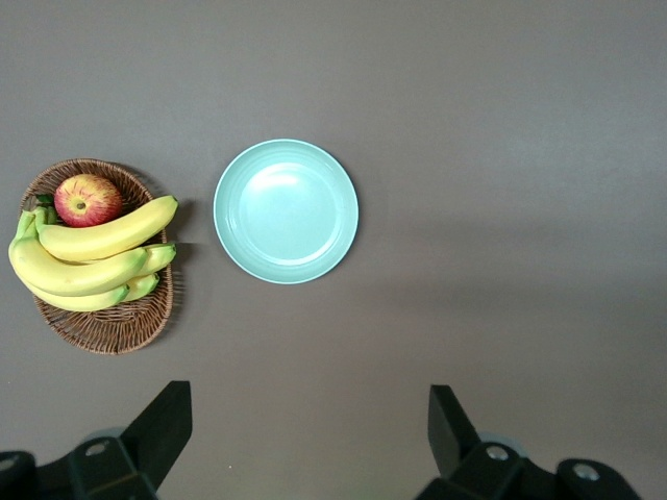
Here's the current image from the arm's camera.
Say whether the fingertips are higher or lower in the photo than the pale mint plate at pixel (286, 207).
In the photo, the fingertips appear lower than the pale mint plate at pixel (286, 207).
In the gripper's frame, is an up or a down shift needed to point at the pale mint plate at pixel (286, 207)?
In the end effector's frame, the vertical direction toward the pale mint plate at pixel (286, 207) is up.
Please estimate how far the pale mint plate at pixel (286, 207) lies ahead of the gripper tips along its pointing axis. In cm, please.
Around 41.5 centimeters forward.
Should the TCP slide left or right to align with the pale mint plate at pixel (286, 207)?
For the pale mint plate at pixel (286, 207), it's left.
